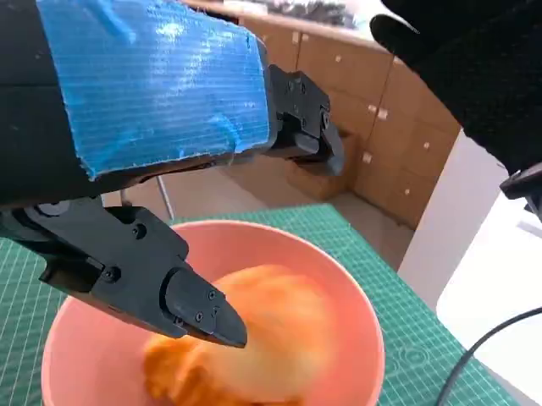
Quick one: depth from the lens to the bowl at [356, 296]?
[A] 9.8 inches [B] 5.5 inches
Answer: [A] 9.8 inches
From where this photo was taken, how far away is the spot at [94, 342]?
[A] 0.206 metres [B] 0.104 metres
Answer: [A] 0.206 metres
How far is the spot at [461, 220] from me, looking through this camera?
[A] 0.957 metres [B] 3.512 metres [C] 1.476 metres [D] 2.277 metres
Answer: [A] 0.957 metres
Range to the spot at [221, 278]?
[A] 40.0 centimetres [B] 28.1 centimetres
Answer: [B] 28.1 centimetres
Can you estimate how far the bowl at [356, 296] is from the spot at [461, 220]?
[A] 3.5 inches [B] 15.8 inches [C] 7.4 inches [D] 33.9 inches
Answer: [D] 33.9 inches
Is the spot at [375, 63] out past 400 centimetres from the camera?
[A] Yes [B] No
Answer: [B] No
